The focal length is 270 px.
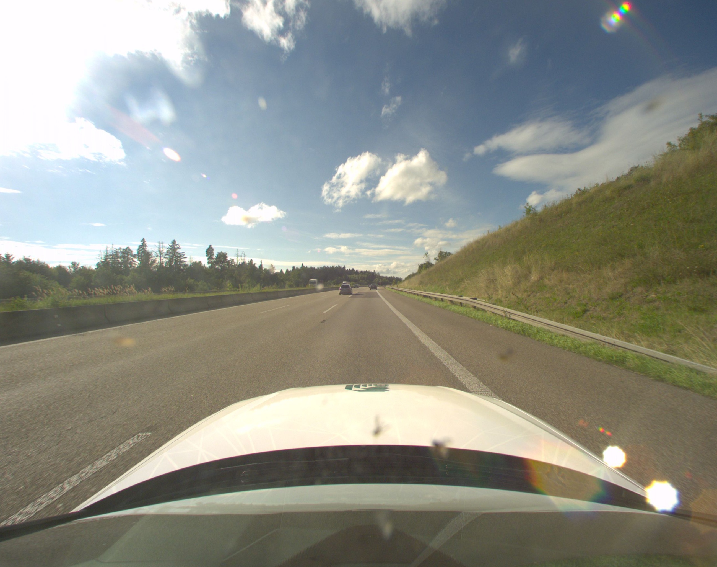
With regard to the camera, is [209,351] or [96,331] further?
[96,331]

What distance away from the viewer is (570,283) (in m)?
12.1

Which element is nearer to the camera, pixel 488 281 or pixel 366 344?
pixel 366 344

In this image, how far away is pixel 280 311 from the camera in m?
16.0

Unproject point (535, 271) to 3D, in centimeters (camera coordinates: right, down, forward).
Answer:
(960, -58, 1496)

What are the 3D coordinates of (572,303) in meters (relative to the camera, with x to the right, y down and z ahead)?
(8.37, 0.85, 10.73)

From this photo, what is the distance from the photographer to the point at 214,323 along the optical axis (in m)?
10.9

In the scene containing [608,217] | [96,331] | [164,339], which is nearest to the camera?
[164,339]

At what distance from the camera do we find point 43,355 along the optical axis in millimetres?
6179

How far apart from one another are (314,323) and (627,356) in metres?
8.87

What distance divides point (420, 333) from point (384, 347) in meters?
2.13

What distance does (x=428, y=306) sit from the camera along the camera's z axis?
58.6 ft

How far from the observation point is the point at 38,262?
69616 millimetres

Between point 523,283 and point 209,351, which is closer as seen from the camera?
point 209,351

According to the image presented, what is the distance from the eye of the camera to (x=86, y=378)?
178 inches

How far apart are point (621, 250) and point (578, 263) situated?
1710 millimetres

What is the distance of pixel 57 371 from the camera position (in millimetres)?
4853

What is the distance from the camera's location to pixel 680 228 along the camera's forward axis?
10.2m

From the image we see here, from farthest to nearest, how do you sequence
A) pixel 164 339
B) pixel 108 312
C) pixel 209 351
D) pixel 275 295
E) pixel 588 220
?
pixel 275 295 > pixel 588 220 > pixel 108 312 > pixel 164 339 > pixel 209 351

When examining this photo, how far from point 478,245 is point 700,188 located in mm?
24549

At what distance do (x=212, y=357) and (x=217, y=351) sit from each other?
1.66 feet

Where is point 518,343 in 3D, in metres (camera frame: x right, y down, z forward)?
(3.87, 1.51, 6.68)

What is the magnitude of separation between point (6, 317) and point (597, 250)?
22.8 metres
